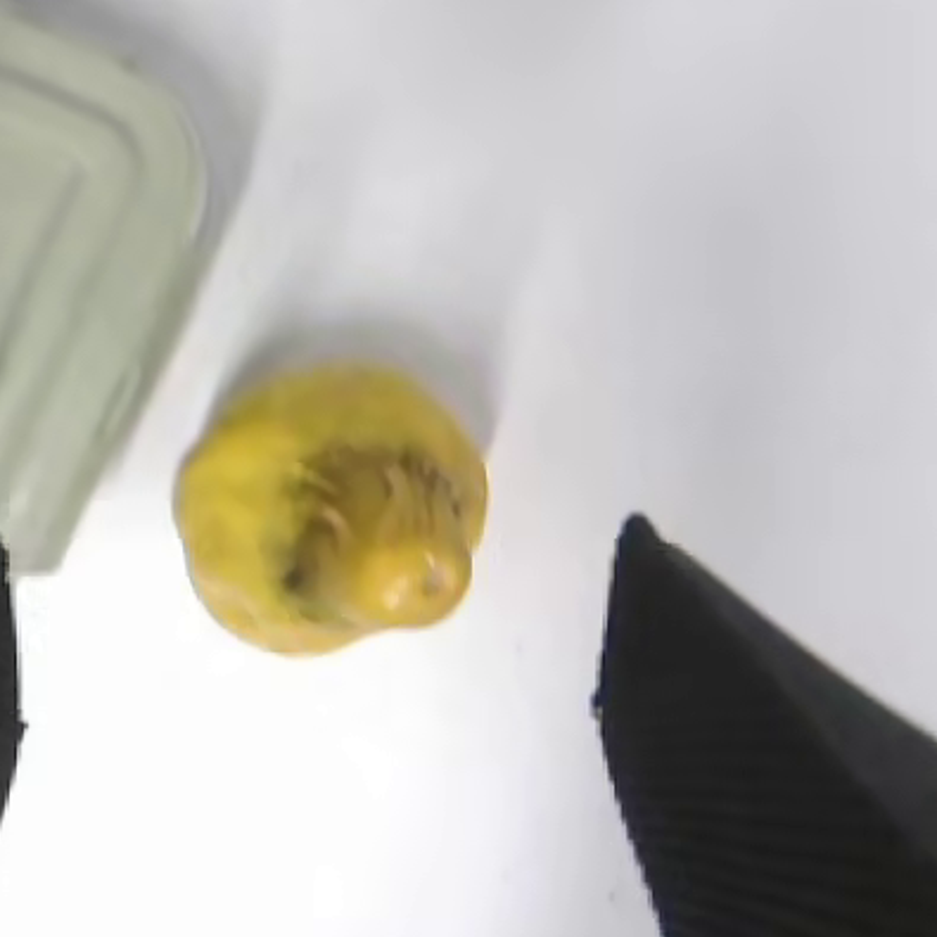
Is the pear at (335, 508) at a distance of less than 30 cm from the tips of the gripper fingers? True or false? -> true
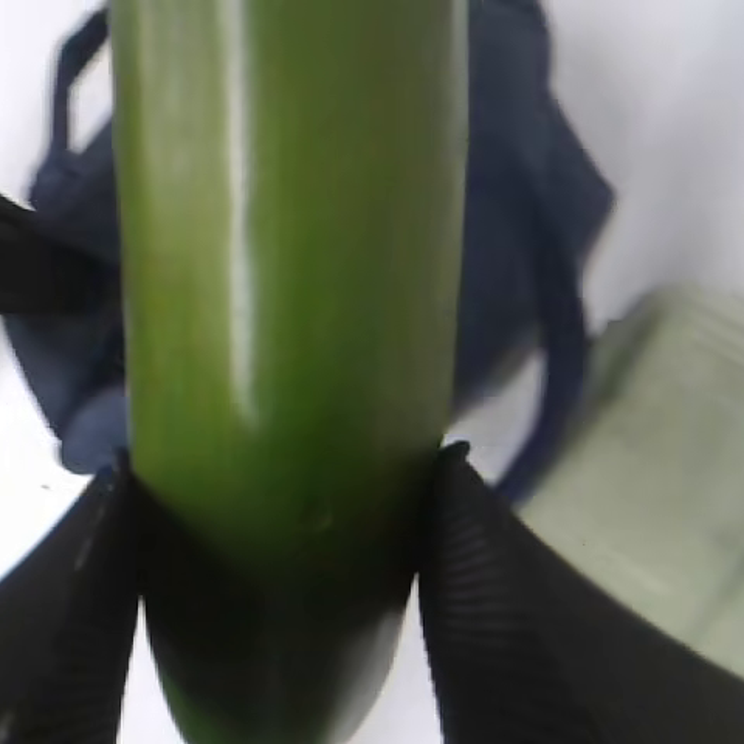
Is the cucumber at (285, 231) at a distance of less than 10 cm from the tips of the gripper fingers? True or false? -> true
